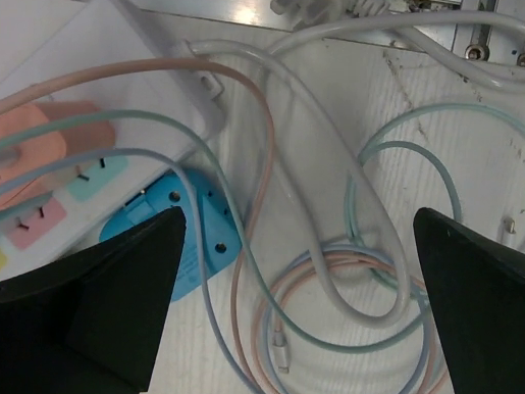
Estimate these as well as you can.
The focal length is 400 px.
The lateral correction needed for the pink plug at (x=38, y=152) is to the left.
